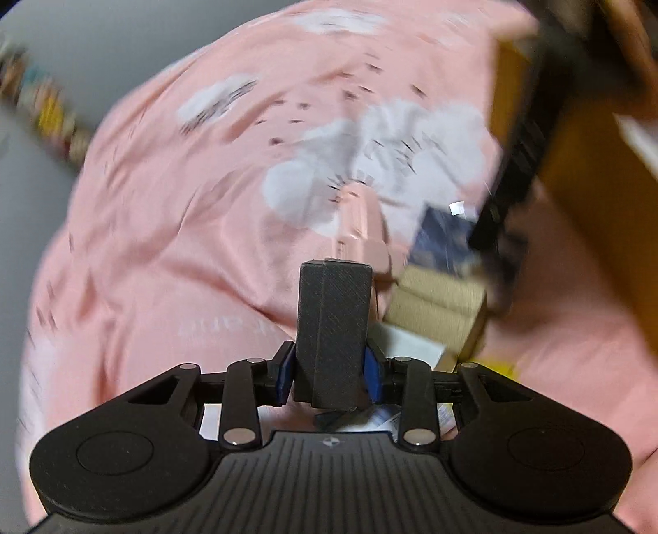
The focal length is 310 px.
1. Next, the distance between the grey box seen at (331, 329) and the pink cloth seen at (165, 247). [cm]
~22.6 centimeters
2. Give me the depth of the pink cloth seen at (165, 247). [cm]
~28.1 centimeters
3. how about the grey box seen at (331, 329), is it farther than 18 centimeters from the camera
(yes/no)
no
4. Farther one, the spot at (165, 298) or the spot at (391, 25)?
the spot at (391, 25)
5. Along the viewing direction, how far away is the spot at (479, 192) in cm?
~25.0 centimeters
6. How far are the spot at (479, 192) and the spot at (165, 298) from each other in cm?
~29.1 centimeters
